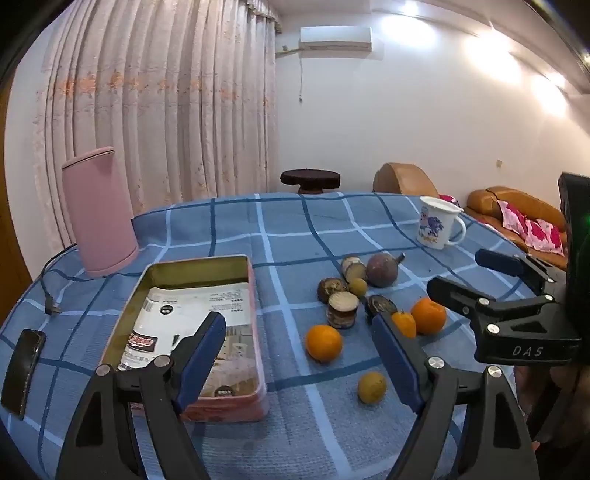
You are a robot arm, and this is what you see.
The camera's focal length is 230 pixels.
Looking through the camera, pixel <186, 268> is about 0.29 m away.
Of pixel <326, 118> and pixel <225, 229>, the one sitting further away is pixel <326, 118>.
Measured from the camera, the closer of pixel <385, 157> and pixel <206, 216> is pixel <206, 216>.
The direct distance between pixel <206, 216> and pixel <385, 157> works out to 2.45 m.
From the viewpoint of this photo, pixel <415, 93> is 1.81 m away.
